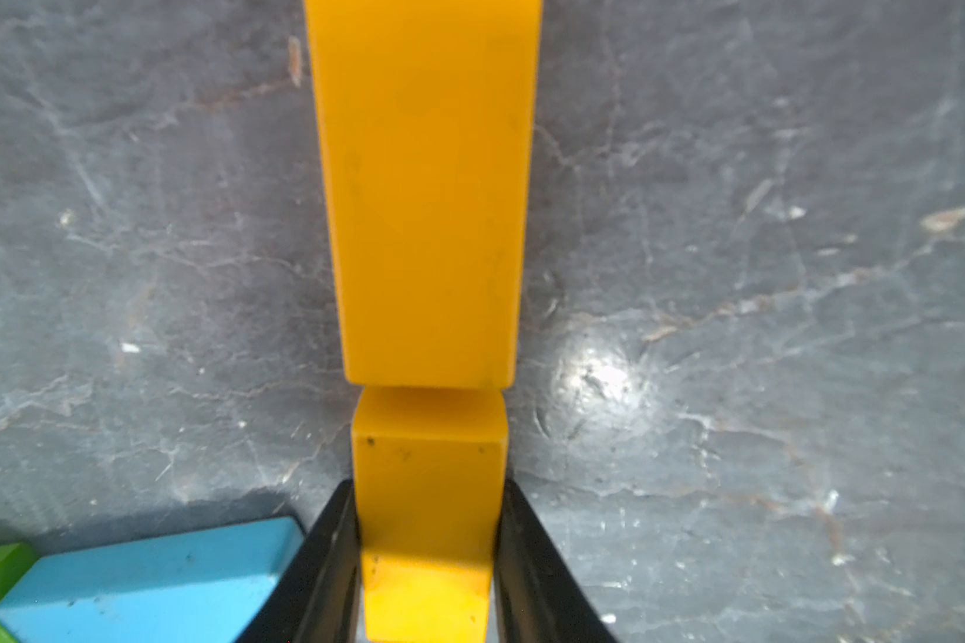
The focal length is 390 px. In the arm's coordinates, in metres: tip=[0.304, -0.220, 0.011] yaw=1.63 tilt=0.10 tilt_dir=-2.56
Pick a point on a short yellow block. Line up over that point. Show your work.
Short yellow block: at (428, 488)
Going straight down, the gripper lands at: (426, 502)
Error right in the picture ≈ 0.001 m
Error up in the picture ≈ 0.018 m
Picture right, in the arm's axes = (cos(yaw), sin(yaw)) = (cos(1.63), sin(1.63)) = (-0.059, 0.998)
Picture up, in the arm's axes = (-sin(yaw), cos(yaw)) = (-0.998, -0.059)
Move = error right · picture right + error up · picture up = 0.001 · (-0.059, 0.998) + 0.018 · (-0.998, -0.059) = (-0.018, 0.000) m
Goal = tip + move = (0.304, -0.220) + (-0.018, 0.000) = (0.286, -0.220) m
Length of the move = √((-0.018)² + 0.000²) = 0.018 m
Lined up before the move (within 0.02 m)? 0.018 < 0.02, so yes
